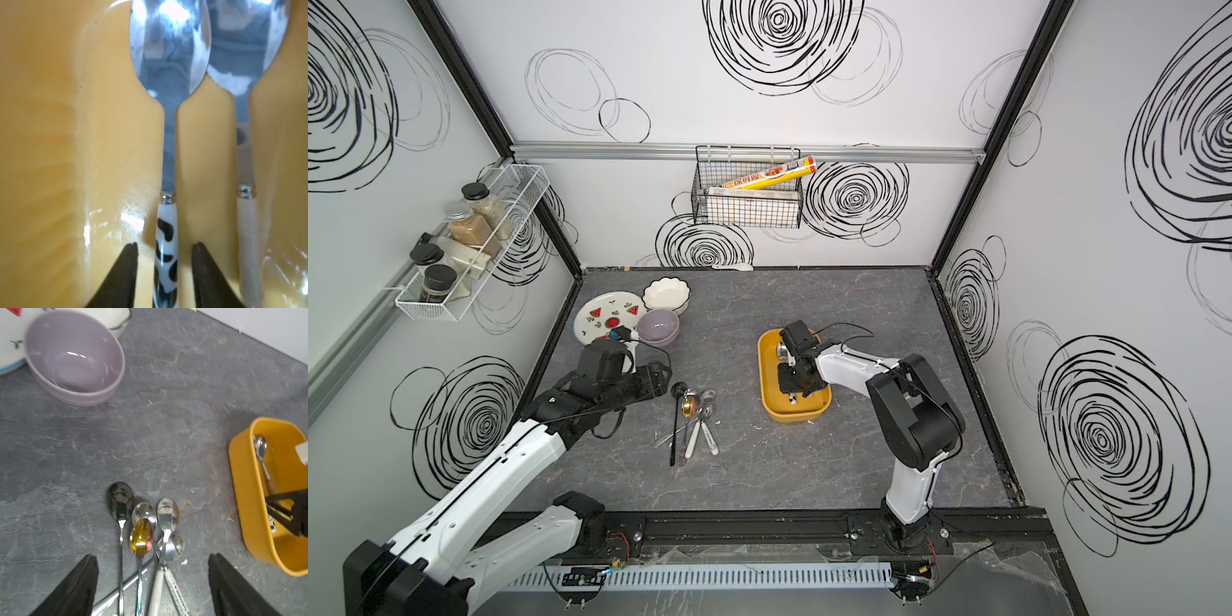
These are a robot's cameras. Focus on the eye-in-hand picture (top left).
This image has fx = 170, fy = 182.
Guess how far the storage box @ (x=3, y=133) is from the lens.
Somewhere near 73 mm.
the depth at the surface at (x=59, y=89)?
Roughly 91 mm from the viewpoint.
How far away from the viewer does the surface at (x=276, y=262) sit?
Its depth is about 85 mm.
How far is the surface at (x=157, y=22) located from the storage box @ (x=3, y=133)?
Approximately 80 mm.
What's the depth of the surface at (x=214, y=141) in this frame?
87 mm, roughly.
